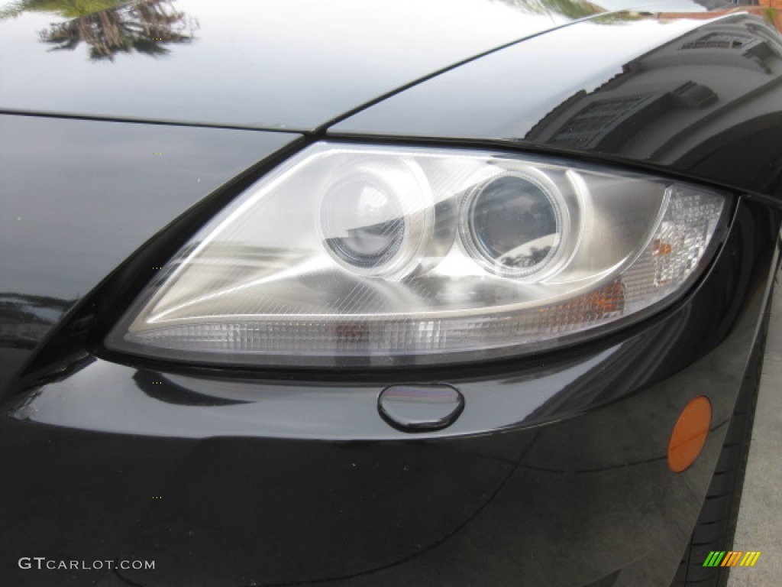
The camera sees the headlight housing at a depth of 1001 millimetres.
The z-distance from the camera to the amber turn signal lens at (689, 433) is 1057 millimetres.
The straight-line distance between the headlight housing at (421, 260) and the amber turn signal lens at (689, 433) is 286 millimetres.
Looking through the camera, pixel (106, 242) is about 965 millimetres away.
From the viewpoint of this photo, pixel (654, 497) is 1044 millimetres away.
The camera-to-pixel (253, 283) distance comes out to 998 millimetres.
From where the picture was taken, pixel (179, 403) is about 951 millimetres away.
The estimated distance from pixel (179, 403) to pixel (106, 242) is 142 millimetres.
